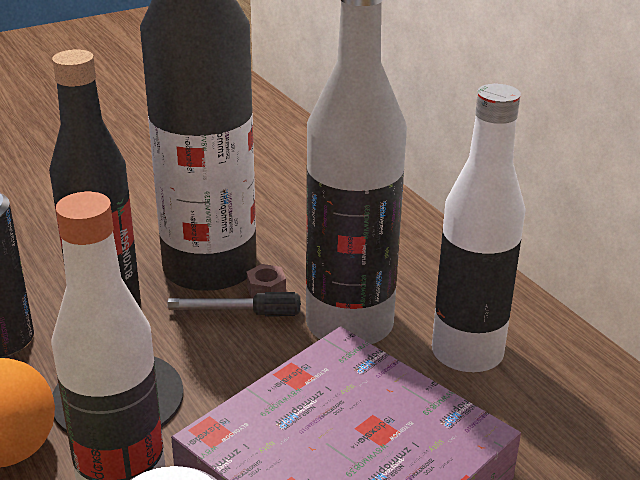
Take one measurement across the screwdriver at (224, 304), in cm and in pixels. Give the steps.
Physical span: about 11.4 cm
Endpoints: (167, 304), (300, 304)
Span in the image = 300 - 167 = 133 px
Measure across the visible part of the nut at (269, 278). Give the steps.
Physical span: about 3.4 cm
Endpoints: (247, 283), (284, 275)
Span in the image = sqrt((284 - 247)^2 + (283 - 275)^2) = 38 px
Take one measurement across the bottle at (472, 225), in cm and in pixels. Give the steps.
Physical span: about 5.8 cm
Endpoints: (443, 222), (521, 232)
Span in the image = sqrt((521 - 443)^2 + (232 - 222)^2) = 79 px
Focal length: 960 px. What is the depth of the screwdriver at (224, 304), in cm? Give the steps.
Distance = focal length * physical span / span in the image = 960 * 11.4 / 133 = 82.3 cm
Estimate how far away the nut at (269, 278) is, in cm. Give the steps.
Distance = focal length * physical span / span in the image = 960 * 3.4 / 38 = 85.9 cm
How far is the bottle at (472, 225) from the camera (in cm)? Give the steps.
Distance = focal length * physical span / span in the image = 960 * 5.8 / 79 = 70.5 cm
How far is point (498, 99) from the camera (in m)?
0.666
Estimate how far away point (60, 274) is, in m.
0.884
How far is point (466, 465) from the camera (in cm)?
62.9
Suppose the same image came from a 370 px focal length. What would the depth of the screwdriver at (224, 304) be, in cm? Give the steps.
Distance = focal length * physical span / span in the image = 370 * 11.4 / 133 = 31.7 cm
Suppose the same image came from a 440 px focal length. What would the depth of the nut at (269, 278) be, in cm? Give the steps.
Distance = focal length * physical span / span in the image = 440 * 3.4 / 38 = 39.4 cm
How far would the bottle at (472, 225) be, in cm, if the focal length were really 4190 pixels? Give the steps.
Distance = focal length * physical span / span in the image = 4190 * 5.8 / 79 = 307.6 cm
